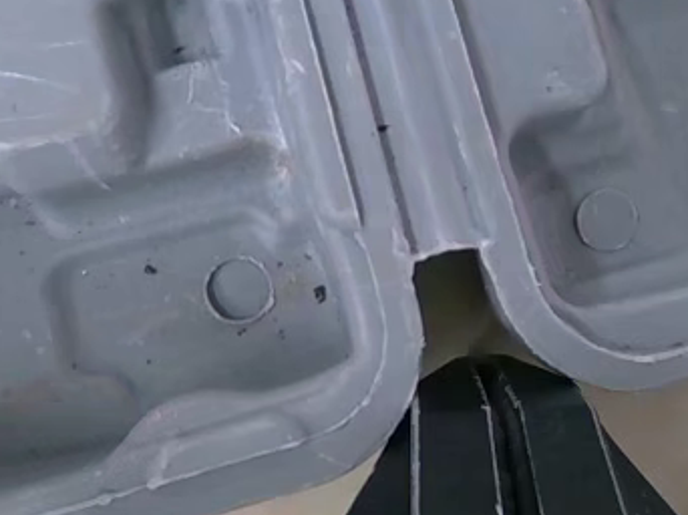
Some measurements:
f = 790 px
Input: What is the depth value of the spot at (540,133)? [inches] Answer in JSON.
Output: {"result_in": 3.8}
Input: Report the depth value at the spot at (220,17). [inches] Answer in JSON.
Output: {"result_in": 3.8}
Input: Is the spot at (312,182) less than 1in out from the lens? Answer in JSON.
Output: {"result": false}
